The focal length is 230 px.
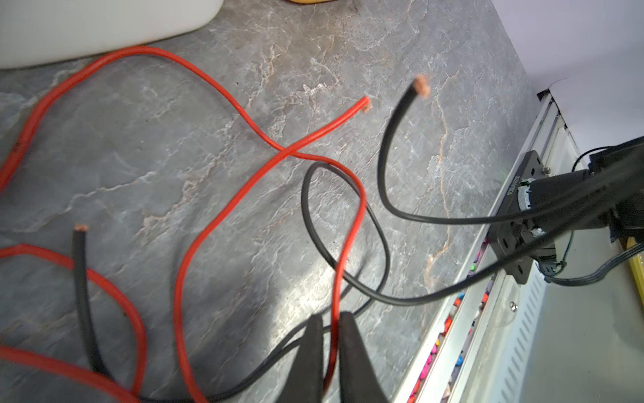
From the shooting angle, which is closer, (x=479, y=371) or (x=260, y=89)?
(x=260, y=89)

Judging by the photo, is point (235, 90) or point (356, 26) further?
point (356, 26)

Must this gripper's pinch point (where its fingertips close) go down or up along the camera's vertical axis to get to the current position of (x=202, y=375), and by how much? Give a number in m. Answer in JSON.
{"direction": "down", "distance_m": 0.028}

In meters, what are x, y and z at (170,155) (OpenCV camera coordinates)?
(-0.081, -0.021, 0.118)

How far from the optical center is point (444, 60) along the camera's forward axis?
27.3 centimetres

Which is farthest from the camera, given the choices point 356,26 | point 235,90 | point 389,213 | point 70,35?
point 356,26

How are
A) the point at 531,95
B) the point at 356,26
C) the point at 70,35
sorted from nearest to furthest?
the point at 70,35 → the point at 356,26 → the point at 531,95

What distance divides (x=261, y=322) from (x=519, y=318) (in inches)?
11.11

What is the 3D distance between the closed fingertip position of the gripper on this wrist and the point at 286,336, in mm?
47

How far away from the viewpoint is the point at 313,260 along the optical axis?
5.72 inches

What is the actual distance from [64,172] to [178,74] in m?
0.07

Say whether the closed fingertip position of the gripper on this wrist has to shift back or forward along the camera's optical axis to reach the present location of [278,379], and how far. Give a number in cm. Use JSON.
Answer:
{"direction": "forward", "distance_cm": 2.9}

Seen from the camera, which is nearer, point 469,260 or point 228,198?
point 228,198

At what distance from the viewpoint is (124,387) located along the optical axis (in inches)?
3.74

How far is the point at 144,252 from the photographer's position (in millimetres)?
106

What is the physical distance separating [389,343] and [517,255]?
19.3cm

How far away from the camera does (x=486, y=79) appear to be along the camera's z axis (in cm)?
32.2

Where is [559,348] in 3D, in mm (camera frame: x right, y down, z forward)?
(287, 173, 278)

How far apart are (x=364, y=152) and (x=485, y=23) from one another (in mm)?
360

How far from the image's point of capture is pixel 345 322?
85 mm

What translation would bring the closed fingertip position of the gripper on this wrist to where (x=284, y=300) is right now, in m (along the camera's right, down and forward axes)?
(-0.023, 0.005, 0.038)

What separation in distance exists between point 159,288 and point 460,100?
329 mm

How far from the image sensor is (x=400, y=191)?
0.640ft

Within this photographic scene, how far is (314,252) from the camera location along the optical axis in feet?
0.48

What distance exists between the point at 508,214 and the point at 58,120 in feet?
1.22

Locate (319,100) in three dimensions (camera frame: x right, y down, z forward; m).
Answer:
(-0.005, -0.069, 0.172)

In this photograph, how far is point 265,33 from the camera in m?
0.16
